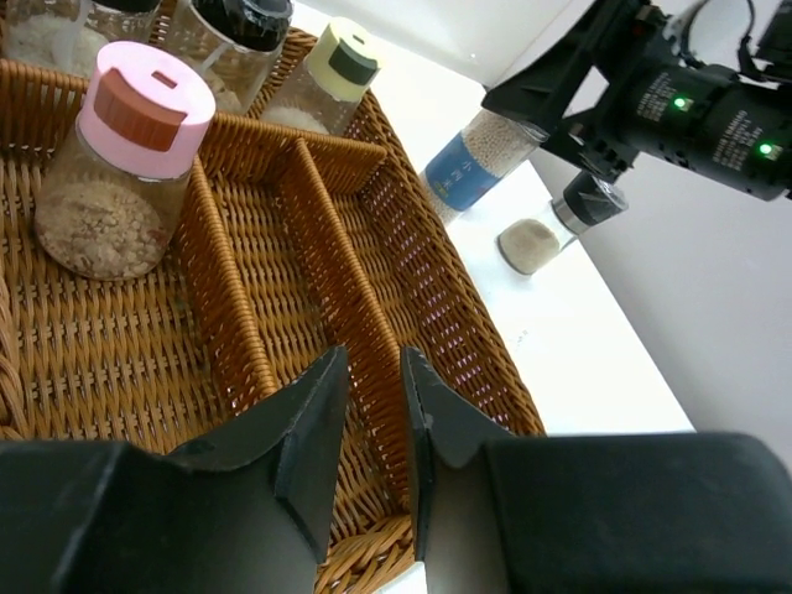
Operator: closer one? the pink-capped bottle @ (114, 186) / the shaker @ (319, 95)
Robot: the pink-capped bottle
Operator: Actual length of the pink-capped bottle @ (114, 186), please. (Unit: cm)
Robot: 11.6cm
